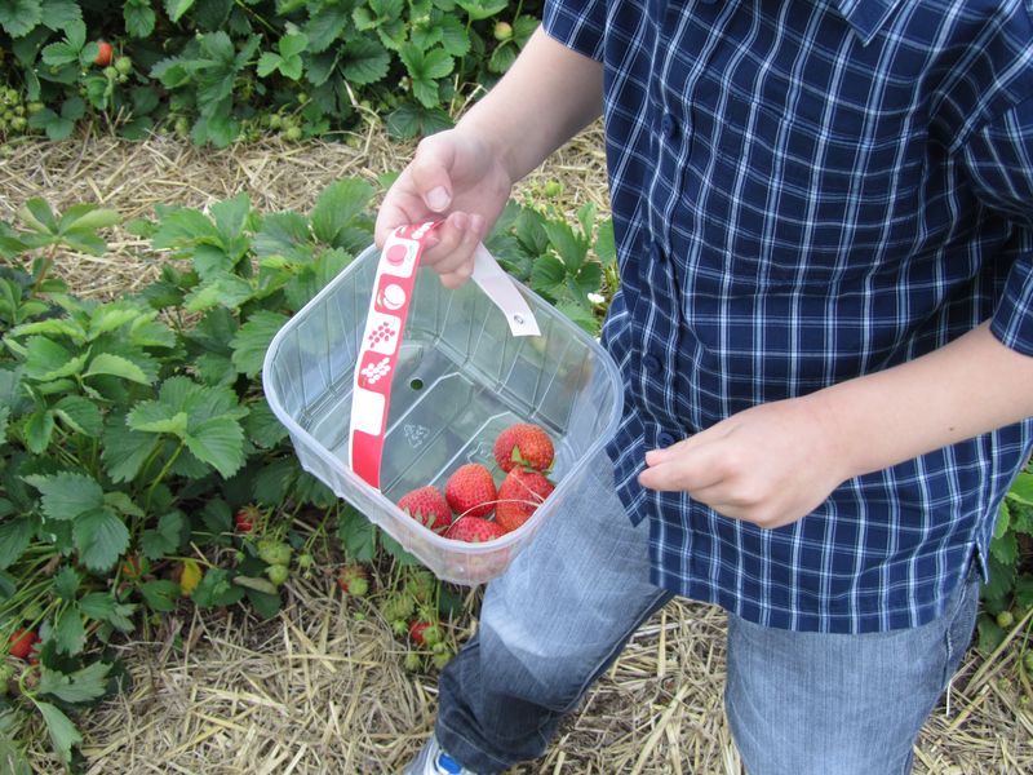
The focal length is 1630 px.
Edge to edge, how wide is the clear plastic punnet? Use centimetres.
Answer: 15.8cm
Which is at less depth: the plastic basket handle or the clear plastic punnet?
Answer: the plastic basket handle
Tell me the distance between the plastic basket handle seen at x=394, y=331 and the clear plastic punnet seen at x=440, y=402. Use centimetres.
Answer: 22.0cm
How long is the red ripe strawberry seen at x=521, y=497 physically? Use centimetres.
Answer: 3.4cm
